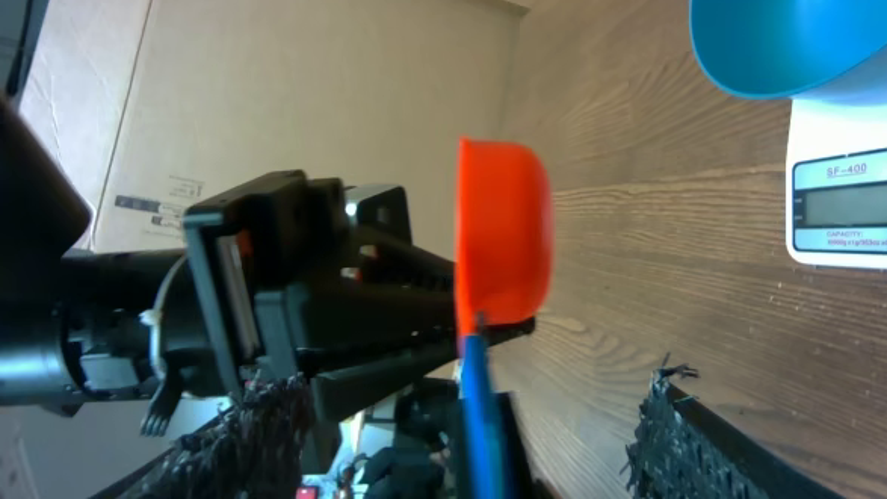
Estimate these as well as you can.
Q: If the display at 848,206 gets towed away from the middle of the image, which side goes last, right or left?
A: left
Q: If the gripper moved left, as seen from its wrist camera, would that carry it toward the display?
A: no
Q: In an upside-down mirrored copy of this picture, flipped only top to bottom, which half holds the part of the scale at 878,153: left or right?
A: right
